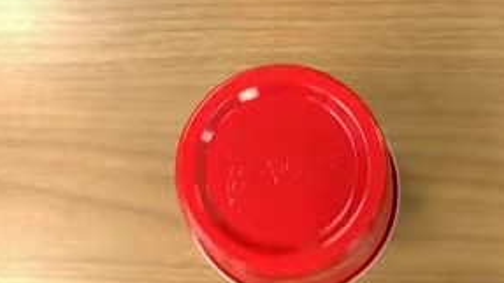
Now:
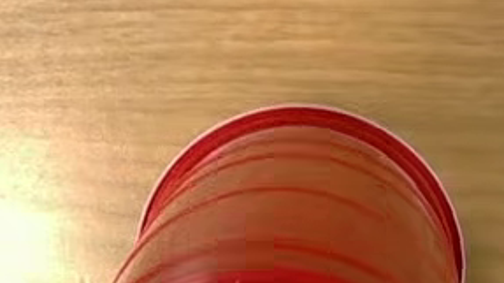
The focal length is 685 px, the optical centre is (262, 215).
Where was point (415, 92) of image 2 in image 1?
[366, 76]
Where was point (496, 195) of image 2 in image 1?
[419, 139]
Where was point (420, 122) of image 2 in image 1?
[370, 94]
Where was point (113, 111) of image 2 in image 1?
[177, 88]
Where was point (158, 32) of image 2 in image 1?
[208, 40]
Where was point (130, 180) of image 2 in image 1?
hidden
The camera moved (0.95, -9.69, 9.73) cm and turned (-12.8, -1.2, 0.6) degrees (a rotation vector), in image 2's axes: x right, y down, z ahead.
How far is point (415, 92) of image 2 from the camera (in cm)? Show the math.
Match in image 1: (366, 76)
Lens distortion: small
Without the rotation = (366, 76) rotated by (12.8, 1.2, -0.6) degrees = (387, -96)
Shift in y = -96 - 92 = -188 px
Pixels from centre = -96 - 215 = -311 px
Depth = (focal length * move down - pixels from centre * move ahead) / shift = (685 * (-9.69) - (-311) * 9.73) / (-188) = (-6637.65 - (-3026.03)) / (-188) = -3611.62 / (-188) = 19.2 cm
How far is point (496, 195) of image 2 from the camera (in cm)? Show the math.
Match in image 1: (419, 139)
Lens distortion: small
Without the rotation = (419, 139) rotated by (12.8, 1.2, -0.6) degrees = (441, -25)
Shift in y = -25 - 195 = -220 px
Pixels from centre = -25 - 215 = -240 px
Depth = (focal length * move down - pixels from centre * move ahead) / shift = (685 * (-9.69) - (-240) * 9.73) / (-220) = (-6637.65 - (-2335.2)) / (-220) = -4302.45 / (-220) = 19.6 cm
